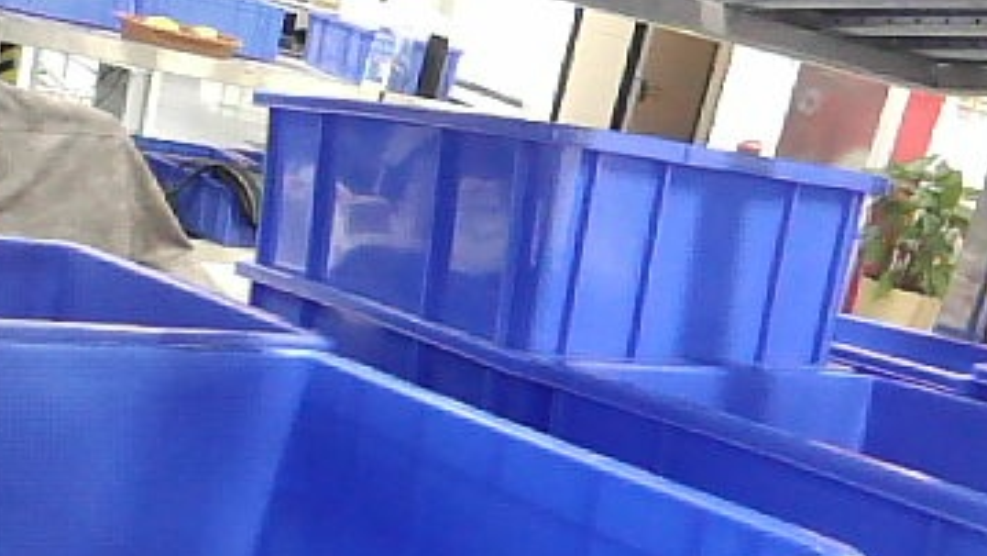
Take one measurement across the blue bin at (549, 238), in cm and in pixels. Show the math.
Physical size ~ 49.2 cm
Edge pixels: (267, 198), (841, 280)
Apparent size = sqrt((841 - 267)**2 + (280 - 198)**2) = 580 px
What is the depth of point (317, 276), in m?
1.130
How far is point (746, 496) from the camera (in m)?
0.722
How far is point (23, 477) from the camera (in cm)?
66.8
